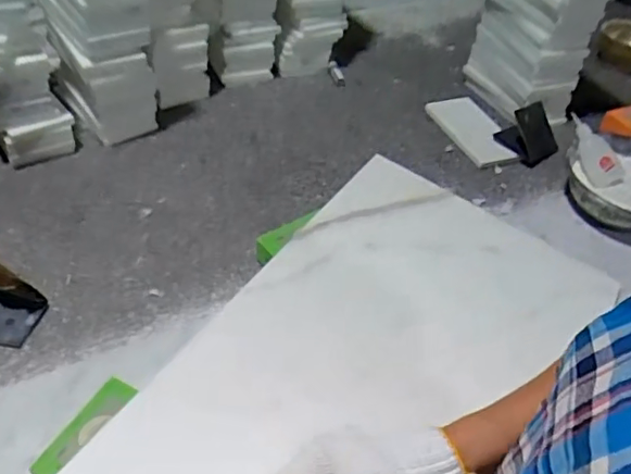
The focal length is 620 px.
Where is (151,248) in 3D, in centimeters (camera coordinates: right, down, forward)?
(-17.7, 1.2, 67.3)

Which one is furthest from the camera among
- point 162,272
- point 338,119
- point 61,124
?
point 338,119

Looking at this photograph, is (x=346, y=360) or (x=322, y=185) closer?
(x=346, y=360)

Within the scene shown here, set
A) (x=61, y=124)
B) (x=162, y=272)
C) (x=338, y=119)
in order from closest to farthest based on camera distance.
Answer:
(x=162, y=272) < (x=61, y=124) < (x=338, y=119)

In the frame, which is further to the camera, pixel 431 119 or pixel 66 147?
pixel 431 119

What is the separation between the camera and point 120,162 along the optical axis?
0.783m

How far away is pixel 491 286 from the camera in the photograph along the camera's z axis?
636 millimetres

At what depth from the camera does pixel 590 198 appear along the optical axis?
2.477 ft

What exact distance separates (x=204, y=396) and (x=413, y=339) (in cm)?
19.8

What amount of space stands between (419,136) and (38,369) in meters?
0.586

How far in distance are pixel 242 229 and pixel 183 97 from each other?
0.908 ft

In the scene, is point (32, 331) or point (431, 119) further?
point (431, 119)

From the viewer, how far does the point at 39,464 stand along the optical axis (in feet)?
1.473

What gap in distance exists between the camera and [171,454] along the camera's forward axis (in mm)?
463

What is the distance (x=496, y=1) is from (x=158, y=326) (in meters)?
0.717

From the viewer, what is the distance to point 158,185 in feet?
2.477

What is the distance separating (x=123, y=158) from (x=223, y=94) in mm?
207

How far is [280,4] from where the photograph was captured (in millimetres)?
923

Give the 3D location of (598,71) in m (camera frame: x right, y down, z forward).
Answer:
(0.507, -0.296, 1.128)

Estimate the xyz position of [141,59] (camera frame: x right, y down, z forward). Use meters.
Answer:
(-0.211, -0.216, 0.760)

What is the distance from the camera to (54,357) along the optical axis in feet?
1.837

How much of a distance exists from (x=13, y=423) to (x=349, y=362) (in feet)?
0.929

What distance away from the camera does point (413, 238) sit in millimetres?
673
